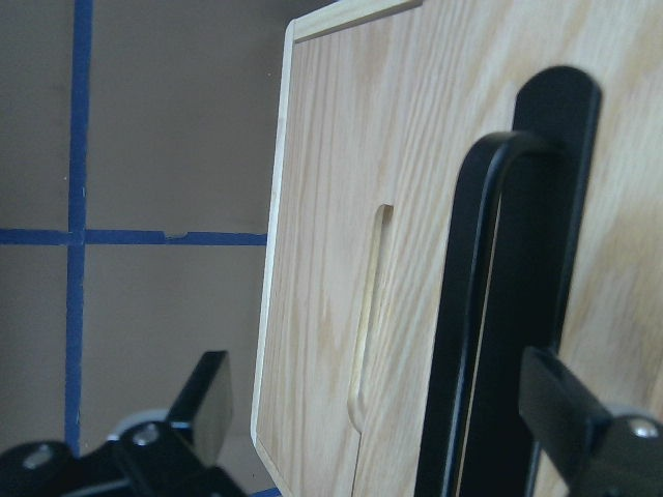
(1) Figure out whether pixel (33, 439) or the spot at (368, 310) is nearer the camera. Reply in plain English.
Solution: I'd say the spot at (368, 310).
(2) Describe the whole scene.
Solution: A light wooden panel with a long slot cut into it and a black handle mounted on it fills much of the view. To the left is a grey-brown surface marked with crossing strips of blue tape. Dark gripper fingers reach in from the bottom corners.
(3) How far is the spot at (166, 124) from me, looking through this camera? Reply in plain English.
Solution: 32.0 cm from the camera.
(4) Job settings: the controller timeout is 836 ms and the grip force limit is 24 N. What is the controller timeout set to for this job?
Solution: The controller timeout is set to 836 ms.
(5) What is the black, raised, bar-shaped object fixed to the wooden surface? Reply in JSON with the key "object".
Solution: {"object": "handle"}
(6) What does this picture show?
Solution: A gripper is positioned near a black handle on a light wooden panel, beside a grey-brown surface marked with blue tape.
